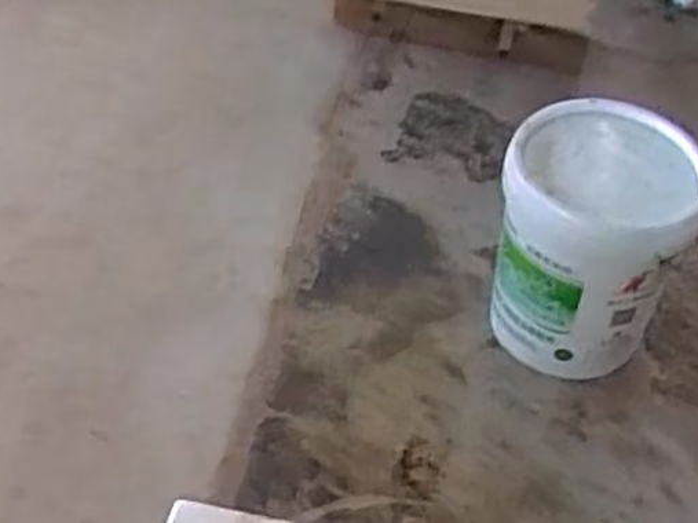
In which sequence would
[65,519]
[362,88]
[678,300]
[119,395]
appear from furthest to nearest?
[362,88] > [678,300] > [119,395] > [65,519]

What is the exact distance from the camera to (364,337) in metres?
1.576

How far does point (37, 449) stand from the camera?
136.0 centimetres

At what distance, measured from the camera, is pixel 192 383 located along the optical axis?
145.6cm

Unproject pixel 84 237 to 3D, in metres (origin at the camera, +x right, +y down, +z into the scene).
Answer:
(-0.448, -0.041, 1.659)

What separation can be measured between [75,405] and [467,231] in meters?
0.769

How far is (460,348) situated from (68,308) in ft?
2.086

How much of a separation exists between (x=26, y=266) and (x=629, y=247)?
956 mm

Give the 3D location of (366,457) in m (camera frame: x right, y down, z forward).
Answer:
(0.026, 0.288, 1.436)

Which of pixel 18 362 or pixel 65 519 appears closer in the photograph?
pixel 65 519

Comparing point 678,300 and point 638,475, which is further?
point 678,300

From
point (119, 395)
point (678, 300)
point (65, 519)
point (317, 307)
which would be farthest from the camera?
point (678, 300)

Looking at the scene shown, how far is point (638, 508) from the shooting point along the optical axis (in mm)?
1415

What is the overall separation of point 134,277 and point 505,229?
2.012 ft

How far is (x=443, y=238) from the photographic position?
1.801 metres

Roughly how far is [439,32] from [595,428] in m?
0.966

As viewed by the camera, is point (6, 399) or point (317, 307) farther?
point (317, 307)

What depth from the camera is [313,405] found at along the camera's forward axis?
1.473m

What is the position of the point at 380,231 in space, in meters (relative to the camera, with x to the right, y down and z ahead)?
(0.058, -0.054, 1.779)

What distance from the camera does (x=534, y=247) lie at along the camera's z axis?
145.1 cm

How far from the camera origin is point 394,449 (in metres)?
1.448

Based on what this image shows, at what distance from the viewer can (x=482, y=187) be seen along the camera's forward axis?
1867mm

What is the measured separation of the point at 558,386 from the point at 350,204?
1.702 ft
